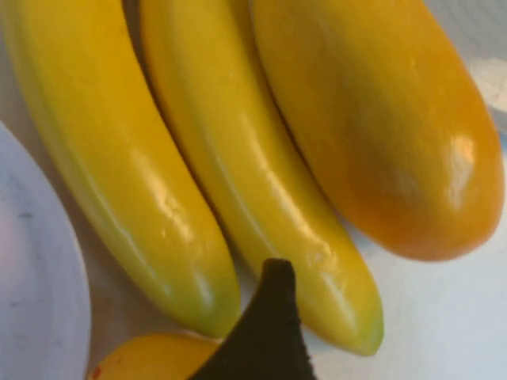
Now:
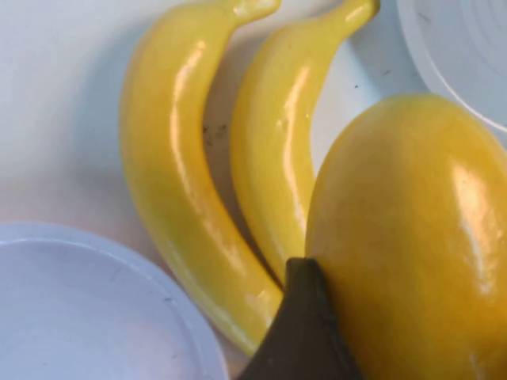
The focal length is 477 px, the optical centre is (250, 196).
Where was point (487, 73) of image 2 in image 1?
[446, 11]
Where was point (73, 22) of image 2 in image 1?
out of view
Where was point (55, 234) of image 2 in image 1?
out of view
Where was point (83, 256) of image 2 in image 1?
out of view
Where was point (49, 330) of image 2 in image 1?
out of view
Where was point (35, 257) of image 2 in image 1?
out of view
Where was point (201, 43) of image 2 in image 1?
out of view
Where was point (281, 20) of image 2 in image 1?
out of view
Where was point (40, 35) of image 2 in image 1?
out of view
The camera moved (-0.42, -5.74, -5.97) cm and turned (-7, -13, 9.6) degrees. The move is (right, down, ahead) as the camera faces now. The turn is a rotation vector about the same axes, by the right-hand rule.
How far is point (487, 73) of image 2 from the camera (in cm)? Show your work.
Match in image 1: (446, 11)
Lens distortion: small
Corrected for the turn = (446, 11) rotated by (7, 13, -9.6) degrees = (559, -137)
Parallax in y = -137 - 73 = -210 px
Pixels from centre = -137 - 196 = -333 px
Depth = (focal length * move down - pixels from centre * move ahead) / parallax = (477 * (-5.74) - (-333) * (-5.97)) / (-210) = (-2737.98 - 1988.01) / (-210) = -4725.99 / (-210) = 22.5 cm
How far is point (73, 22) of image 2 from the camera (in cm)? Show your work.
Match in image 1: out of view, so can't triangulate
Estimated depth ~ 22.7 cm
